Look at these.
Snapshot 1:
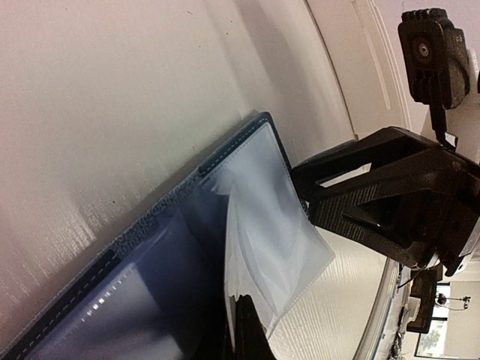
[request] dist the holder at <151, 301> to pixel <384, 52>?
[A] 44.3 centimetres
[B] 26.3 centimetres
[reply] B
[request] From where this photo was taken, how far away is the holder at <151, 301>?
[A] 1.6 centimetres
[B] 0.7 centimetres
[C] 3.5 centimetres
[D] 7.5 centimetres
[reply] D
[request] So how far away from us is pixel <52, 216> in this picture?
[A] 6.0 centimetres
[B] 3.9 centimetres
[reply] A
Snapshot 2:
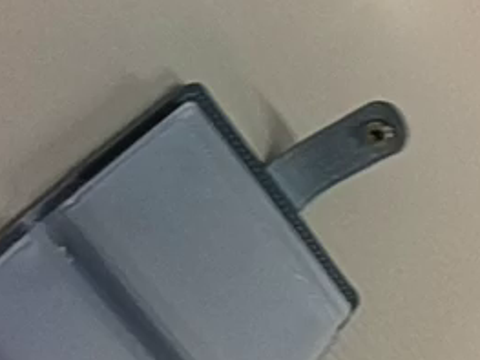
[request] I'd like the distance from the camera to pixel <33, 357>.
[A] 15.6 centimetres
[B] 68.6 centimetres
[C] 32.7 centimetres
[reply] A
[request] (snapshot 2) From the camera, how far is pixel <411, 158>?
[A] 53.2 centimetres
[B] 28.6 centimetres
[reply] B
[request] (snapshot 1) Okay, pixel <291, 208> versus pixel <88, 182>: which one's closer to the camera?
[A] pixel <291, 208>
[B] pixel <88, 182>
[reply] B
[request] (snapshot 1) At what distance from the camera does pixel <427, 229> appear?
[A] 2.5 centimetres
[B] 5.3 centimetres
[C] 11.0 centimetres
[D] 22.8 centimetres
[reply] C
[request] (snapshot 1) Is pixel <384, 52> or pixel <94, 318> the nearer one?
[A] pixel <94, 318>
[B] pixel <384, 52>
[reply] A
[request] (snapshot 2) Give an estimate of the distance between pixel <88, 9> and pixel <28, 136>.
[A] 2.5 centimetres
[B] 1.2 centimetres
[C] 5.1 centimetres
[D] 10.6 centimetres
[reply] C
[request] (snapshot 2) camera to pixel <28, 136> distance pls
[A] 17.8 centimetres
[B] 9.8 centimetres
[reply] A
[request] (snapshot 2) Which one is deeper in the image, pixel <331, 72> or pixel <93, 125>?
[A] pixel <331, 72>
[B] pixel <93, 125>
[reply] A
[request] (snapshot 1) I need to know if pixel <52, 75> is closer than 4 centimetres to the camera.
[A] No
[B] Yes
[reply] A
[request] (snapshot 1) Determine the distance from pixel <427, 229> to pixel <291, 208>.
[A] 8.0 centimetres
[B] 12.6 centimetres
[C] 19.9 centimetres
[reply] A
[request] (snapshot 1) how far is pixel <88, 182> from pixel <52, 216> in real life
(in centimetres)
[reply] 1.6 centimetres
